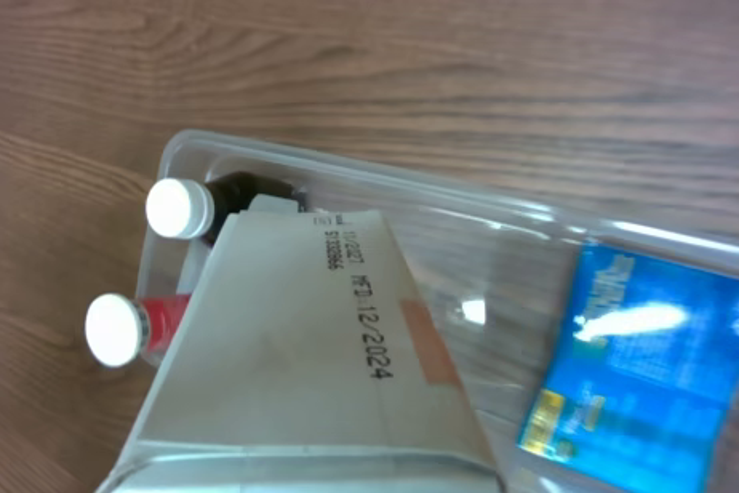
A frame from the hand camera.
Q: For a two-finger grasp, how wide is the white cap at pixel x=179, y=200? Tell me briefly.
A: About 0.035 m across.
